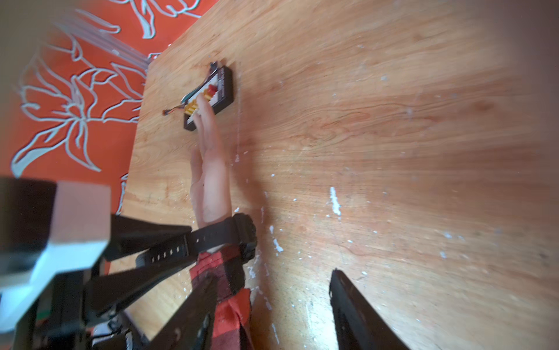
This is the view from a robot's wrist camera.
> Which is nearest the camera out of point (x=391, y=309) and point (x=232, y=122)?
Point (x=391, y=309) sits closer.
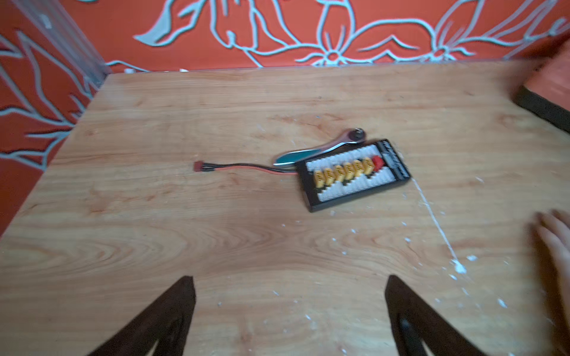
> Which is nearest the camera out of point (x=356, y=307) and point (x=73, y=214)?
Point (x=356, y=307) sits closer.
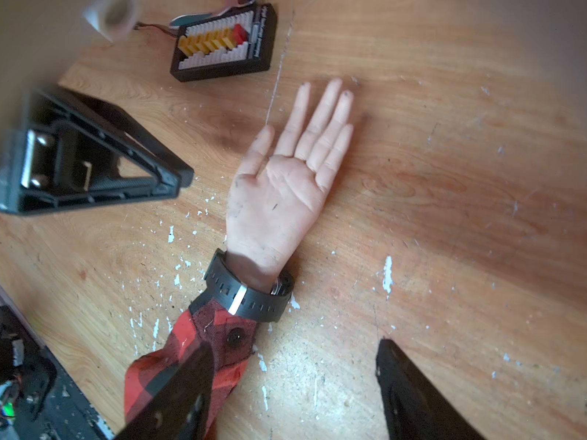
> Which is nearest the camera out of point (x=378, y=99) and point (x=163, y=281)?
Point (x=378, y=99) sits closer.
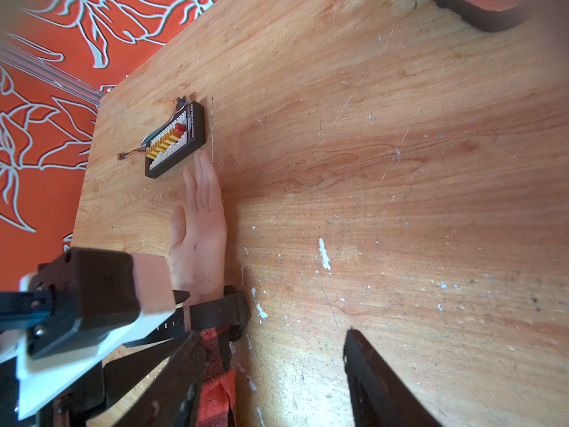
> Which is nearest the camera out of point (x=352, y=80) and point (x=521, y=246)?
Point (x=521, y=246) sits closer.
